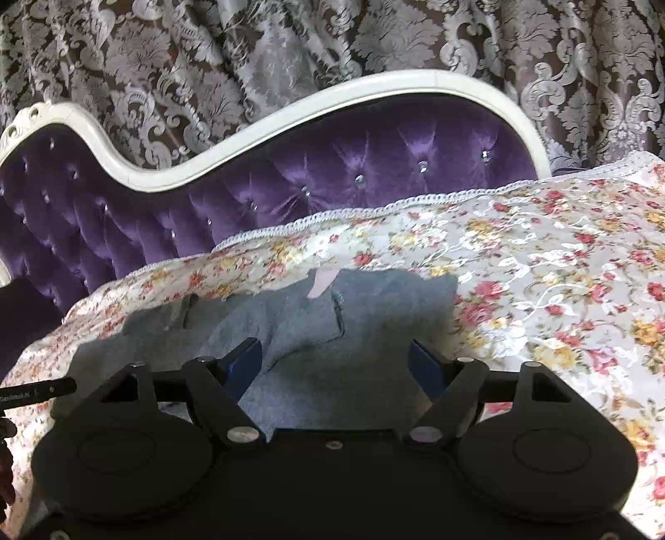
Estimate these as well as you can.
Camera distance of the pink tag at (319, 282)? (in cm) Reply in plain English.
Answer:
Approximately 29.9 centimetres.
Need to know the nearer one: the purple tufted headboard at (332, 174) or the garment at (316, 332). Reply in plain English.
Answer:
That would be the garment.
Less than 40 centimetres from the camera: is that where the floral bedcover at (561, 269) is? Reply YES or NO.
Answer:
YES
Does the spot at pixel (249, 111) lie farther from the camera than the spot at pixel (442, 479)? Reply YES or NO.
Answer:
YES
Depth reading at the spot at pixel (301, 327)? (in cm) Reply in plain English.
Answer:
I'd say 25.0 centimetres.
